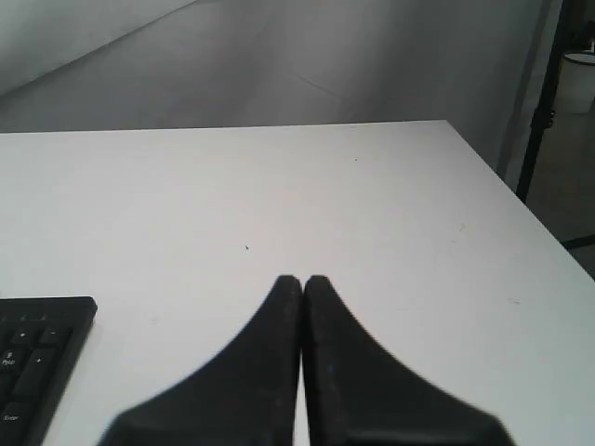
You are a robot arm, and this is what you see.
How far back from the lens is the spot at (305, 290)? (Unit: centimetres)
about 10.8 cm
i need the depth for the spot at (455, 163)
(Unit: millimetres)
about 591 mm
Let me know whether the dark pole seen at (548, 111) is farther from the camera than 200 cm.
no
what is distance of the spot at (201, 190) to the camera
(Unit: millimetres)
about 530 mm
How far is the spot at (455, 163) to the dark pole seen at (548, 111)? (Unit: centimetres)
about 44.3 cm
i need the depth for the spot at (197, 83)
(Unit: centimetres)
about 86.3 cm
